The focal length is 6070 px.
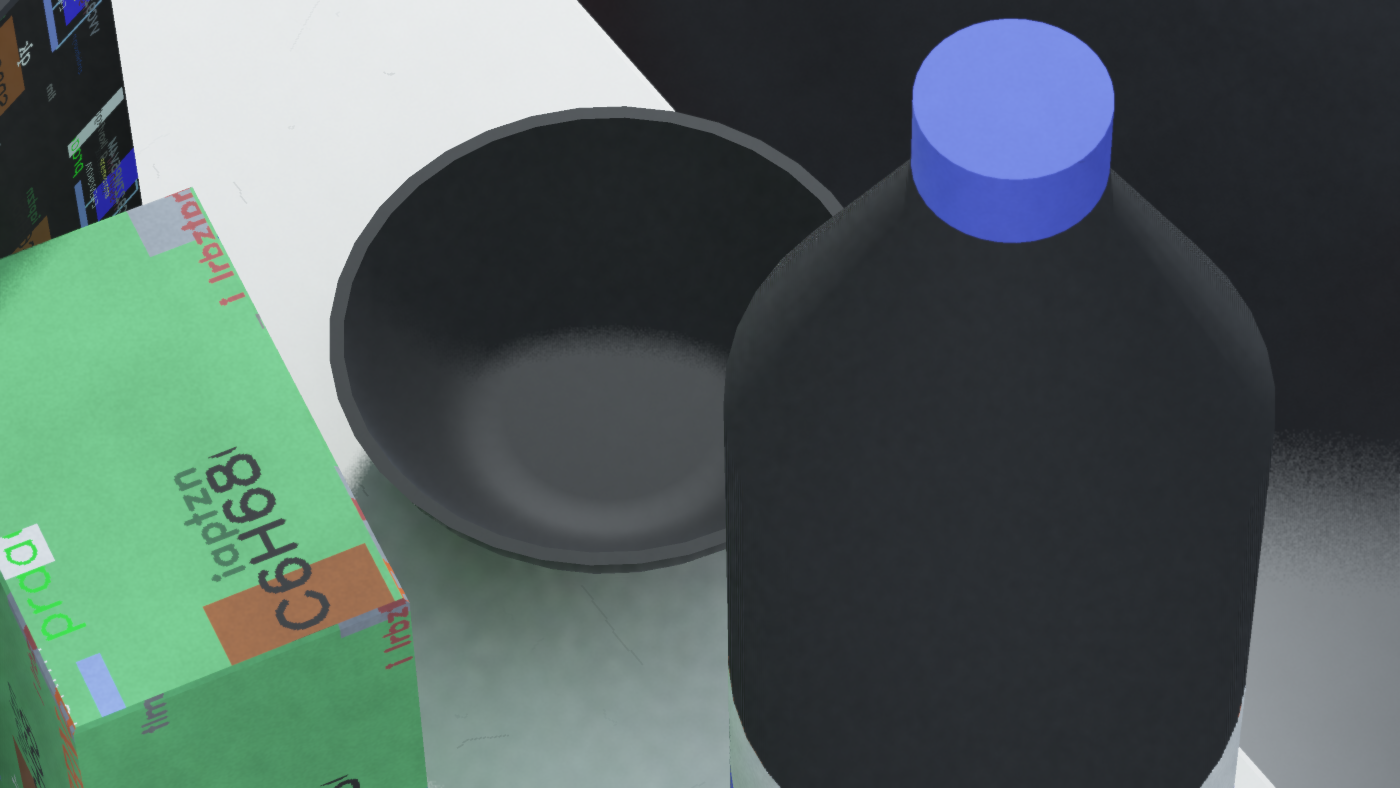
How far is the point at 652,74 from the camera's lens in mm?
2285

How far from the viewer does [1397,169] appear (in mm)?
2255

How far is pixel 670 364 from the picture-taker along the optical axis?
4.100 feet

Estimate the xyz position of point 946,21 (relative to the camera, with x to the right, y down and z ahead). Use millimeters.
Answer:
(93, -141, 2298)

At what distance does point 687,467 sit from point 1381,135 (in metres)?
1.067

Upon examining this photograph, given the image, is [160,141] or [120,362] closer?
[120,362]

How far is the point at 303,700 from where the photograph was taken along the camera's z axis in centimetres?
102.4

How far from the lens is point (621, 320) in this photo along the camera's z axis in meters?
1.256

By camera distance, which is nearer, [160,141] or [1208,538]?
[1208,538]

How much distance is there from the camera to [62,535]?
102.2 cm

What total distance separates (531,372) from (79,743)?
0.263 metres

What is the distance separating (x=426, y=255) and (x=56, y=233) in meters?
0.153

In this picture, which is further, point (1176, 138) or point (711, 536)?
point (1176, 138)

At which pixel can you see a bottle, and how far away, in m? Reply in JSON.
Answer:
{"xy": [995, 463], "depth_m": 0.928}

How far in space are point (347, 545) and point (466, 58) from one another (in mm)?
297

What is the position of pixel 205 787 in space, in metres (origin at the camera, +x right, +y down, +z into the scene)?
(-0.084, 0.067, 1.031)

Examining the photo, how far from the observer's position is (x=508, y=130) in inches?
49.18

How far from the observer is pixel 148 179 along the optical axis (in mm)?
1283
